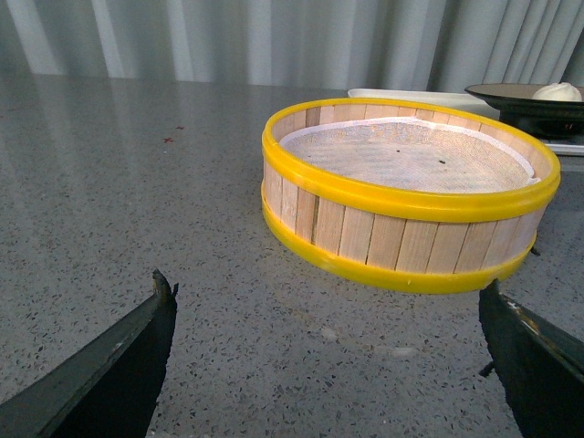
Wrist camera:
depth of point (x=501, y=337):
89 mm
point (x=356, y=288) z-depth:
225 mm
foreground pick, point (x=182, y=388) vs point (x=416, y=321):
point (x=182, y=388)
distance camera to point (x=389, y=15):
675 mm
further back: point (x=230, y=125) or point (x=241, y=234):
point (x=230, y=125)
